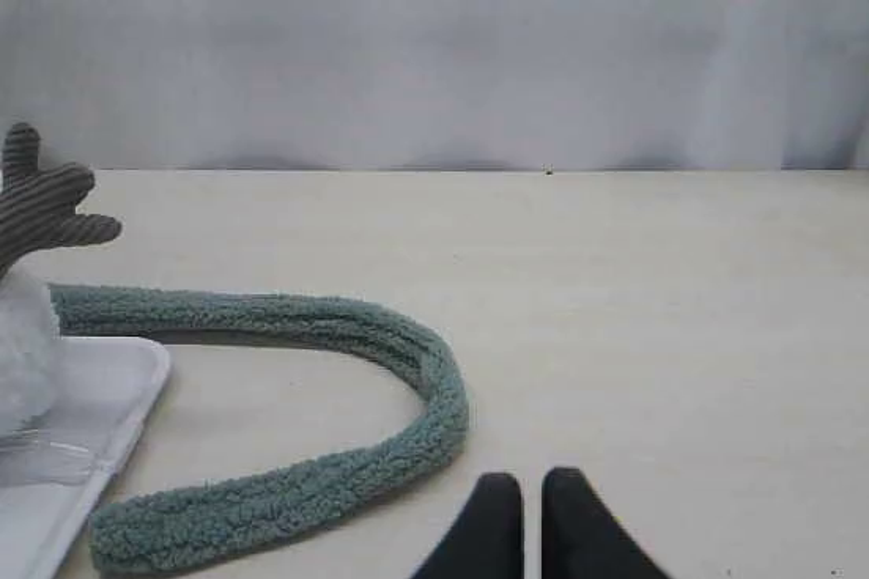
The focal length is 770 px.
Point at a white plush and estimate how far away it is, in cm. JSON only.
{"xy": [29, 326], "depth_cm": 35.7}
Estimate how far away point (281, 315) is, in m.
0.464
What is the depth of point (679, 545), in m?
0.348
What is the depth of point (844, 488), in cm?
38.3
